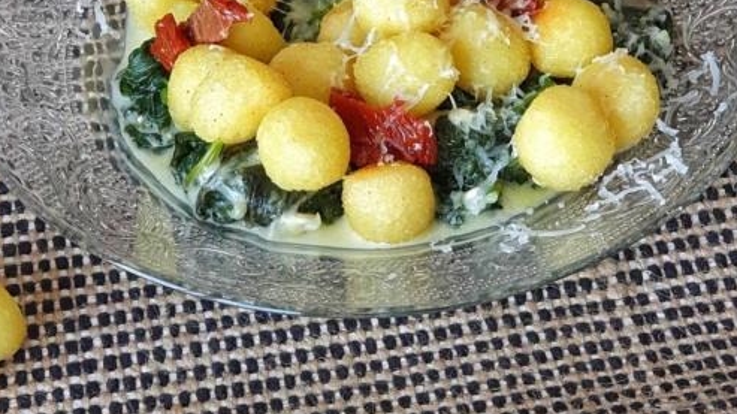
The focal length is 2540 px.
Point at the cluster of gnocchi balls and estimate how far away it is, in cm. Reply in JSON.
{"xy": [404, 36], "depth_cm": 57.8}
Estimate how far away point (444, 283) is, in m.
0.555
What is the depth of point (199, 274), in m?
0.555
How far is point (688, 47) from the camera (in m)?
0.622
